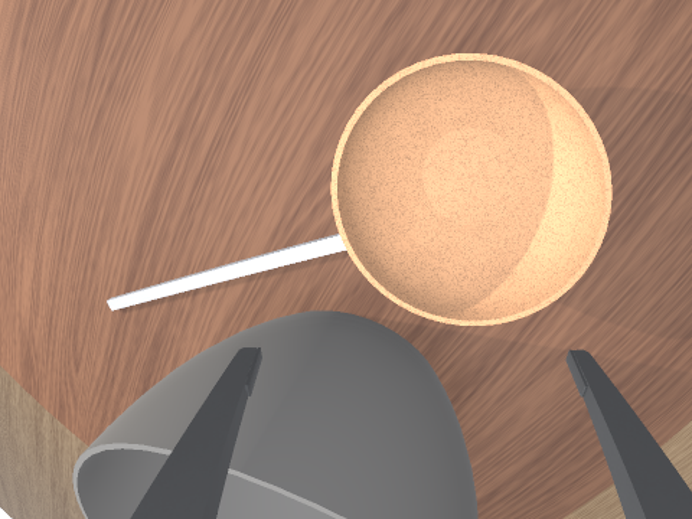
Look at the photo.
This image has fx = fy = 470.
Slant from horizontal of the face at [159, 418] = 89 deg
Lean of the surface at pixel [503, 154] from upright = 90 deg
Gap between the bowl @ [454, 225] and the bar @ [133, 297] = 25 millimetres
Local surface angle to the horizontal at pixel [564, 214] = 47 deg
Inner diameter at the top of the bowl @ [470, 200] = 147 millimetres
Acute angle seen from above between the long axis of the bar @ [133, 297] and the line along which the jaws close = 20 deg
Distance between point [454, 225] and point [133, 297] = 299 millimetres
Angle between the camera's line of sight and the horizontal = 62 deg
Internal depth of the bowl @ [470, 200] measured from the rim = 55 millimetres
